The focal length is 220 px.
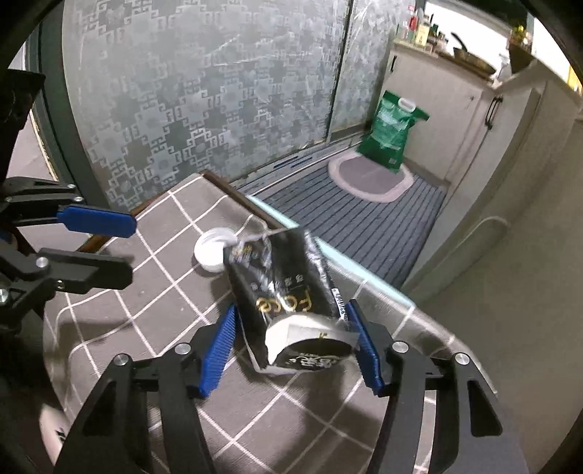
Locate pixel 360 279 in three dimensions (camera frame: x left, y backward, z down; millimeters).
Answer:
(-41, -126, 20)

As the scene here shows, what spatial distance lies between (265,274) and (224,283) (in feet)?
0.14

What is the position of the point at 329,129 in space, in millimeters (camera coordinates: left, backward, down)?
(-178, -908, -530)

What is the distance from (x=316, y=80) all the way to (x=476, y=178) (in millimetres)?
622

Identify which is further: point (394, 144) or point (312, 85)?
point (394, 144)

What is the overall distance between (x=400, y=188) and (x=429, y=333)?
3.575 feet

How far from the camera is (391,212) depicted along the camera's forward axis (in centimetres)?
88.8

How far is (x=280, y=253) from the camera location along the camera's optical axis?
4.70 inches

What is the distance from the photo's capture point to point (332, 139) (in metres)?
1.00

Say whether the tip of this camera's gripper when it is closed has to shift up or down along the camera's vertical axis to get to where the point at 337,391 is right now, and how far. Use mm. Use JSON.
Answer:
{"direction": "down", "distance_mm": 45}

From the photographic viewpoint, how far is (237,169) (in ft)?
2.25

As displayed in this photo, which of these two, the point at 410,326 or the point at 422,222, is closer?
the point at 410,326

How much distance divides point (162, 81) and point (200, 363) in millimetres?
529

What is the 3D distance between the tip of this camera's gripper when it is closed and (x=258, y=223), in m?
0.07

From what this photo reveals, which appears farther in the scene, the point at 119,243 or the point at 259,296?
the point at 119,243

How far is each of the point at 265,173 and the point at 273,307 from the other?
0.75m

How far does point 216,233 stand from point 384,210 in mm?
876

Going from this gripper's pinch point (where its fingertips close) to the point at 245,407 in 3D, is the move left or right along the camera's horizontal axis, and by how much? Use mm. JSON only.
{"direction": "left", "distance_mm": 25}

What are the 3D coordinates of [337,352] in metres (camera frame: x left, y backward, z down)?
(-0.021, -0.090, 0.047)

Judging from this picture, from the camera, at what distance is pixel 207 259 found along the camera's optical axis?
0.14 metres

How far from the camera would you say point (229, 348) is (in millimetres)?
94

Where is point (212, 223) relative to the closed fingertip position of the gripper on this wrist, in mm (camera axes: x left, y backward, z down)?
(63, -38, -54)

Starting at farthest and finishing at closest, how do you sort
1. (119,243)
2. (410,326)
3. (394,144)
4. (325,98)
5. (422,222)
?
(394,144) → (422,222) → (325,98) → (119,243) → (410,326)

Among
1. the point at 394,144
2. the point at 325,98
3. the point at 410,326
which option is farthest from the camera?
the point at 394,144

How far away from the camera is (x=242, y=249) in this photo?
0.12 meters

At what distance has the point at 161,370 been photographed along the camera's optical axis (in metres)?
0.06

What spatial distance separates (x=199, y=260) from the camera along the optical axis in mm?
142
